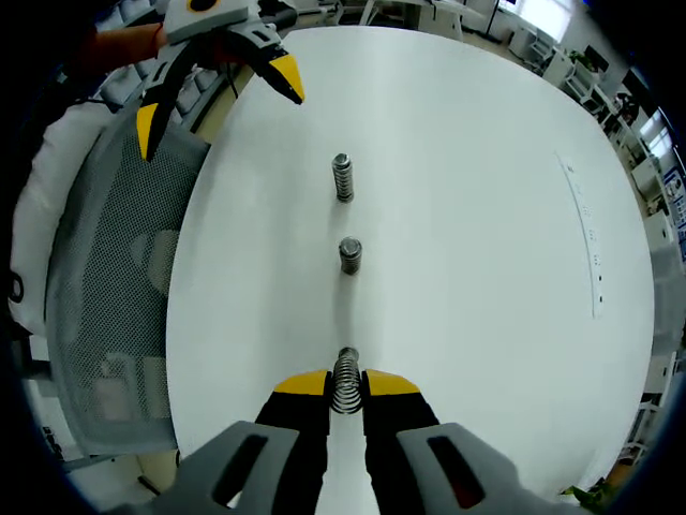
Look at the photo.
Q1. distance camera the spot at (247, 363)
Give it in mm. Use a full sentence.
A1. Looking through the camera, the spot at (247, 363) is about 187 mm away.

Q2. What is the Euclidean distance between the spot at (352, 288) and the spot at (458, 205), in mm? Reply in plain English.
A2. Straight-line distance, the spot at (352, 288) to the spot at (458, 205): 143 mm.

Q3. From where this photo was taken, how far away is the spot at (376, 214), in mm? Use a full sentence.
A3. The spot at (376, 214) has a depth from the camera of 216 mm.

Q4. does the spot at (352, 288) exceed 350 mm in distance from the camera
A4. nope

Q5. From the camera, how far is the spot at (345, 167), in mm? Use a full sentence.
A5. The spot at (345, 167) appears at a camera distance of 167 mm.

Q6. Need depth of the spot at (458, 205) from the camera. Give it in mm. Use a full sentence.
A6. The spot at (458, 205) sits 216 mm from the camera.

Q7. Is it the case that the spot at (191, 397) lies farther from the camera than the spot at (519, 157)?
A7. nope

